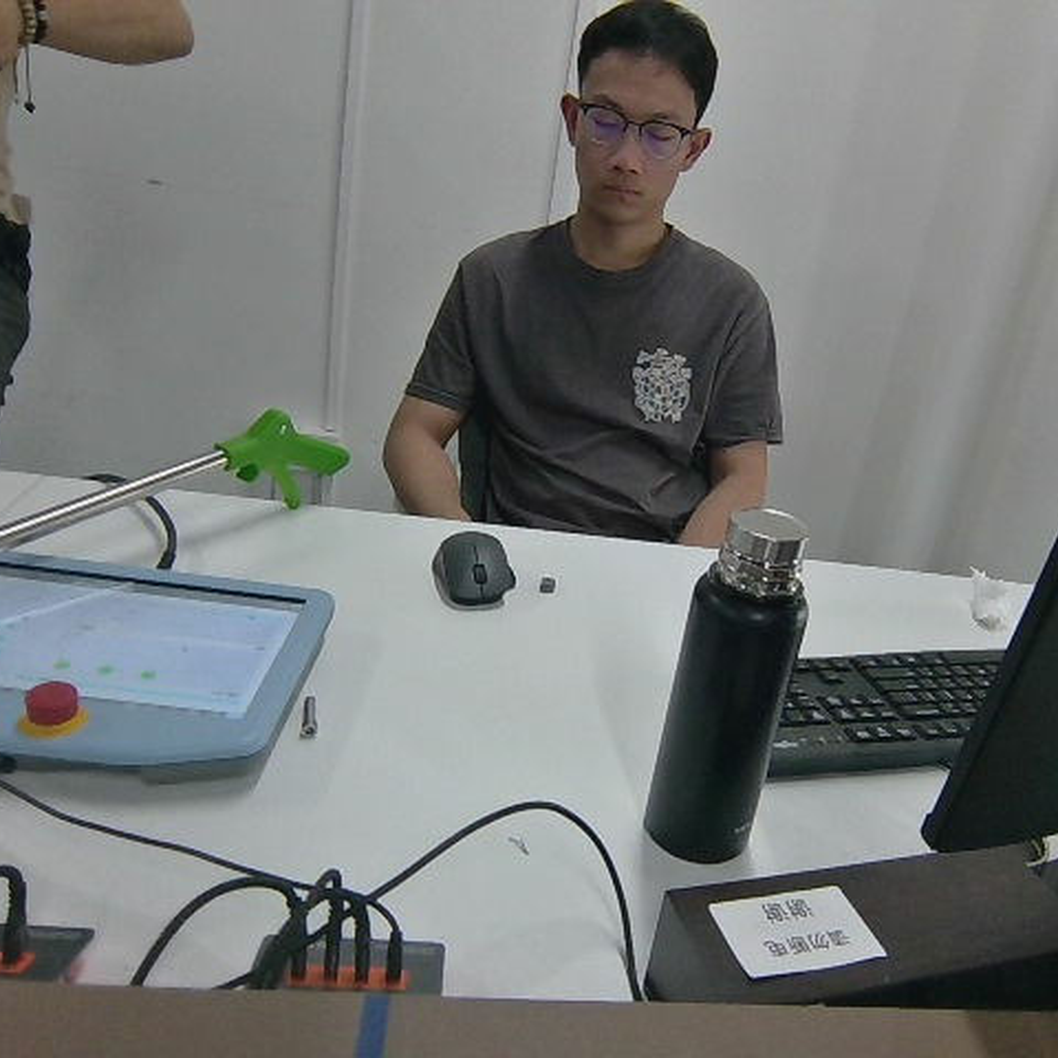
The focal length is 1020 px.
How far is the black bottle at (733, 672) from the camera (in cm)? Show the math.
Actual size ~ 23.2 cm
Edge pixels: (687, 860), (774, 510)
Size in pixels = sqrt((774 - 687)**2 + (860 - 510)**2) = 361 px
Depth = focal length * actual size / size in pixels = 1020 * 23.2 / 361 = 65.6 cm
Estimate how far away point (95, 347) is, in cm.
210.6
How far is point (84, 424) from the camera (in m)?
2.17
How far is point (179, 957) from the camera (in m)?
0.52
